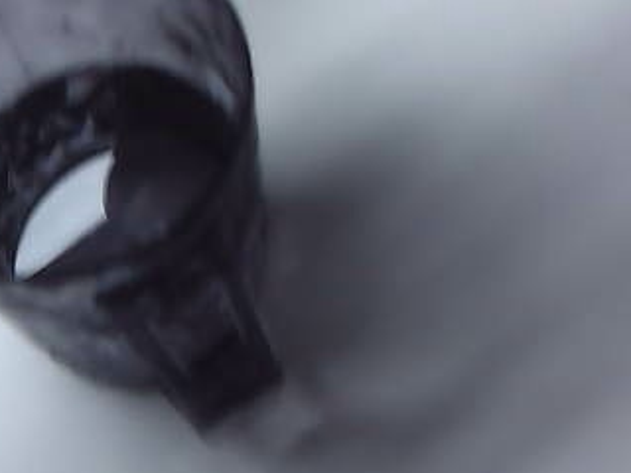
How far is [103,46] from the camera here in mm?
211

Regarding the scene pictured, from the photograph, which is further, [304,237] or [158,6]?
[304,237]

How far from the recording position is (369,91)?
275mm

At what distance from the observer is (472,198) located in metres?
0.262

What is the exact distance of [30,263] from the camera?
0.248m

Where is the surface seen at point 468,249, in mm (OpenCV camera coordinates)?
(43, 4, 257)

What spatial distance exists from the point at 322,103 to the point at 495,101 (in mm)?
51

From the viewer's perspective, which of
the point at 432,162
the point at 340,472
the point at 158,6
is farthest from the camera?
the point at 432,162

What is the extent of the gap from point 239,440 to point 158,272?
91mm

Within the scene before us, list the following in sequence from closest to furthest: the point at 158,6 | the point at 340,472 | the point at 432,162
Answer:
the point at 158,6, the point at 340,472, the point at 432,162

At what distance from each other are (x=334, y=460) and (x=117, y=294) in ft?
0.322

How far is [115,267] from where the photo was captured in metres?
0.153

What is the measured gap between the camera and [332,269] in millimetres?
254

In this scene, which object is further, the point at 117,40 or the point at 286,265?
the point at 286,265

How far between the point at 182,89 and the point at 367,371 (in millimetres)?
90

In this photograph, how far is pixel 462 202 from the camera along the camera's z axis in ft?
0.858

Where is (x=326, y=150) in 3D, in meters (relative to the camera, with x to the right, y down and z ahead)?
(0.003, -0.026, 0.267)

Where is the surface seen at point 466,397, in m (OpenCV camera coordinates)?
(0.040, 0.043, 0.242)

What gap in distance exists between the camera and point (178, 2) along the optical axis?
0.615ft

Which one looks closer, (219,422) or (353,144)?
(219,422)

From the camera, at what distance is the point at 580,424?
240mm

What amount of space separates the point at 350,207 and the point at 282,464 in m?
0.075

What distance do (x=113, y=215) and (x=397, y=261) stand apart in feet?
0.267
